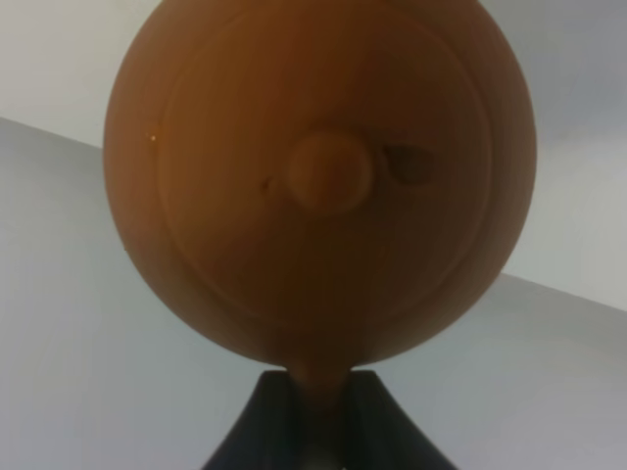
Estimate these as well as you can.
> How far into the scene is the spot at (75, 345), counting from the camera? Use cm. Leave out the unit.
32.9
> The spot at (67, 365) is less than 20 cm from camera, true? (Y/N)
N
> Give the depth of the spot at (67, 345) relative to the camera. Use cm. Leave out the unit.
32.9
